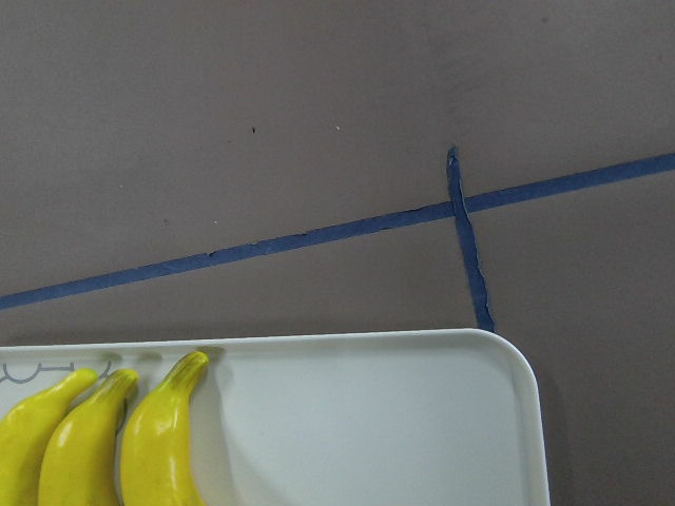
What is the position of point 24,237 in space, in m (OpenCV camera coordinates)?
(-0.234, -0.014, 0.366)

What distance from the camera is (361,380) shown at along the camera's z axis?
0.289 metres

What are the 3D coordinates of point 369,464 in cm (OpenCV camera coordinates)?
(1.8, 11.9, 27.9)

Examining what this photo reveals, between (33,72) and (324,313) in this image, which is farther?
(33,72)

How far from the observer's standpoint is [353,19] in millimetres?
344

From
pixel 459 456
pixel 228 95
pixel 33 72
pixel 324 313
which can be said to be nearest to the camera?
pixel 459 456

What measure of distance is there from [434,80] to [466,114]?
0.107 feet

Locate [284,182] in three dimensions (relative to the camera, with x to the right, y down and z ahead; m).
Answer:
(-0.036, -0.049, 0.329)

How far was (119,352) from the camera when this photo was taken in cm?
32.4

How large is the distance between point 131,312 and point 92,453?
9.1 centimetres

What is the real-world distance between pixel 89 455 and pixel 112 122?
0.235 m

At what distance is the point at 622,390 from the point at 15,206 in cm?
42.9

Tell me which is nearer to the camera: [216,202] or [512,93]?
[512,93]

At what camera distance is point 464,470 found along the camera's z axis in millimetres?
267

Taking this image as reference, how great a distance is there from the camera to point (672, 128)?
0.284m

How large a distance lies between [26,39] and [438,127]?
0.351 m

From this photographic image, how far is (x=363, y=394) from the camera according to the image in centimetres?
28.8

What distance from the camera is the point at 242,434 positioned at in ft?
0.979

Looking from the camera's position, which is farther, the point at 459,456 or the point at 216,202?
the point at 216,202

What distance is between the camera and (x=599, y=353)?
26.7 centimetres

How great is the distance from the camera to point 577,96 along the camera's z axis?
299mm

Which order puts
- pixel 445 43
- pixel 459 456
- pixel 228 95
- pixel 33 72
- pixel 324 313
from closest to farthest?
pixel 459 456, pixel 324 313, pixel 445 43, pixel 228 95, pixel 33 72

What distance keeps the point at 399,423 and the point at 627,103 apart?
0.232m
